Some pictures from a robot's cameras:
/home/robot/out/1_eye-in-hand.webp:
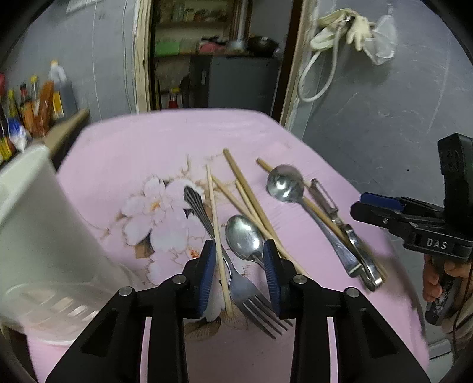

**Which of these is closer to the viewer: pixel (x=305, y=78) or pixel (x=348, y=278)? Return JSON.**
{"estimate": "pixel (x=348, y=278)"}

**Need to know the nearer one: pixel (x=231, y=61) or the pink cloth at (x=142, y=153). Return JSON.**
{"estimate": "pink cloth at (x=142, y=153)"}

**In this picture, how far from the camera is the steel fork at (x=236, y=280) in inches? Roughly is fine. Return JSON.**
{"estimate_in": 6}

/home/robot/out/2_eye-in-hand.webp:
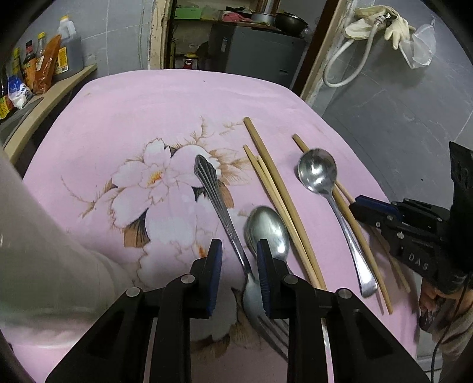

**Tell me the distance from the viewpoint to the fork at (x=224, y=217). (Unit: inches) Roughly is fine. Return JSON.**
{"estimate_in": 5}

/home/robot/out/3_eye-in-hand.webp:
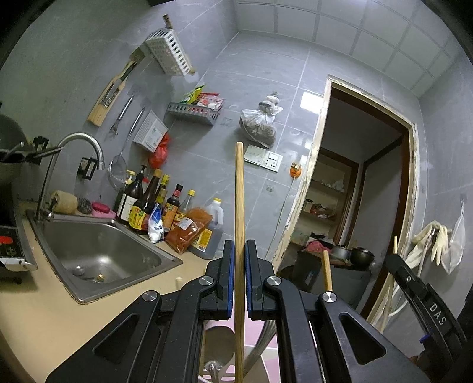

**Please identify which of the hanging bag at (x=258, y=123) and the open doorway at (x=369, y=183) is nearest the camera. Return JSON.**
{"estimate": "hanging bag"}

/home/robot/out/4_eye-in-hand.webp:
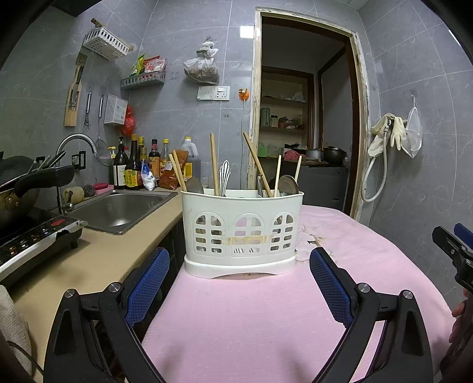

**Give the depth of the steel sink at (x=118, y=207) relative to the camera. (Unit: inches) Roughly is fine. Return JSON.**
{"estimate_in": 27}

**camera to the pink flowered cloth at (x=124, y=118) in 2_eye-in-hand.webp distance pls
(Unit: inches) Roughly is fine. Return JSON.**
{"estimate_in": 7}

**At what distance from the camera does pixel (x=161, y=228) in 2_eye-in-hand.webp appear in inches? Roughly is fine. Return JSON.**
{"estimate_in": 5}

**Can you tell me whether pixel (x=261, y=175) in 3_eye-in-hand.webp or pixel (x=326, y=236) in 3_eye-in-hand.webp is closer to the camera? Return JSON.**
{"estimate": "pixel (x=261, y=175) in 3_eye-in-hand.webp"}

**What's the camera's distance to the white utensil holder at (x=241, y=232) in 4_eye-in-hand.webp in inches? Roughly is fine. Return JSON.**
{"estimate_in": 10}

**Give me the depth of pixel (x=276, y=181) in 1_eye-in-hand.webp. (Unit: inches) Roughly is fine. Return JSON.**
{"estimate_in": 8}

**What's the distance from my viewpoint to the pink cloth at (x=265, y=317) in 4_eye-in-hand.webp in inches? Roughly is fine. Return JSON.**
{"estimate_in": 7}

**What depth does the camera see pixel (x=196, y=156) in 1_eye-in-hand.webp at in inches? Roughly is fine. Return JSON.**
{"estimate_in": 10}

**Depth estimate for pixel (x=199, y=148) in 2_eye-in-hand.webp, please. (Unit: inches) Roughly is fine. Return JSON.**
{"estimate_in": 7}

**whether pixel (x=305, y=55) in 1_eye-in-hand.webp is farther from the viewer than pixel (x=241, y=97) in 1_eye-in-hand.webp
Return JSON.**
{"estimate": false}

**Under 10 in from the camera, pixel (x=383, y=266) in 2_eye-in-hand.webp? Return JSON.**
{"estimate": true}

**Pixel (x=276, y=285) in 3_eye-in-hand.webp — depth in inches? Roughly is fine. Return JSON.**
{"estimate_in": 3}

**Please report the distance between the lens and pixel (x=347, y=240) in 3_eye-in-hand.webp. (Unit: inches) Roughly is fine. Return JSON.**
{"estimate_in": 67}

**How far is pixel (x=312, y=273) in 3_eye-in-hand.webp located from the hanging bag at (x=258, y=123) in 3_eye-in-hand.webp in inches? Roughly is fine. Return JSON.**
{"estimate_in": 41}

